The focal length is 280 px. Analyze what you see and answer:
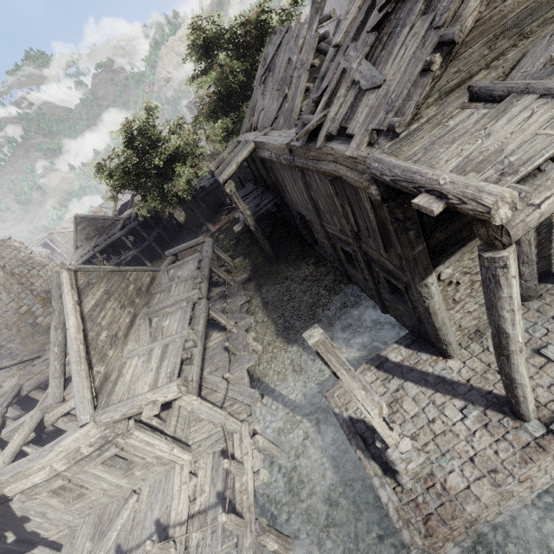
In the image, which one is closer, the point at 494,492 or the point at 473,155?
the point at 473,155

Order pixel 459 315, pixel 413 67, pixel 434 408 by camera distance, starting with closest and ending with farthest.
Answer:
pixel 413 67
pixel 434 408
pixel 459 315

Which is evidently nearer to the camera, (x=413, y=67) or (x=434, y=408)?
(x=413, y=67)

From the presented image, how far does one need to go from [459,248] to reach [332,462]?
23.7 feet

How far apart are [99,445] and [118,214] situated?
43.1 meters

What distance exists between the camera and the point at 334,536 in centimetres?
741

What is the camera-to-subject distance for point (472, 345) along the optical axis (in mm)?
7523

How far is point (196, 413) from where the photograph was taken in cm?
775

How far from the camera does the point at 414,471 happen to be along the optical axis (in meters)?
5.92

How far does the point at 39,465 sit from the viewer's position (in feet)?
26.2

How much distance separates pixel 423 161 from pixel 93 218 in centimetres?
3698

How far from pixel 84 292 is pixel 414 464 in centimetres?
1091

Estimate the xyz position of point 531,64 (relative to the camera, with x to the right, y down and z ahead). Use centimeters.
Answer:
(432, -361, 471)

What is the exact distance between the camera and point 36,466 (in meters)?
7.99

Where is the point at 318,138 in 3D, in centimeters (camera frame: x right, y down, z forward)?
(103, -346, 695)

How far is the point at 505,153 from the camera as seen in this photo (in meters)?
3.90

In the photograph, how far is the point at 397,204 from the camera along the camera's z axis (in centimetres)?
530

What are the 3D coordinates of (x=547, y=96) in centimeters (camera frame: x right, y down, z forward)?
(401, -268, 411)

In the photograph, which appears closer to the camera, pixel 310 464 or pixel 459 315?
pixel 459 315

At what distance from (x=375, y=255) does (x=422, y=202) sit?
3.69 meters

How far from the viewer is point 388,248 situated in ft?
22.2

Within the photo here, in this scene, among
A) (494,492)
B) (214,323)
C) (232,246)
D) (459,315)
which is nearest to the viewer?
(494,492)

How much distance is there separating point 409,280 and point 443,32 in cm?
455
